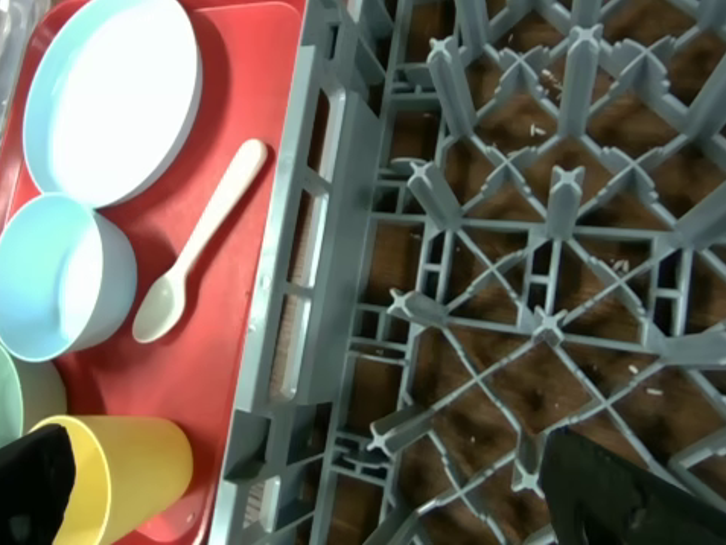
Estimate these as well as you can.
Query: To move the rack at (556, 226) toward the frame edge it is already nearest, should the wrist yaw left or right?
Result: Left.
Query: To slide the rack at (556, 226) to the horizontal centre of the photo, which way should it move, left or right?
Result: Left.
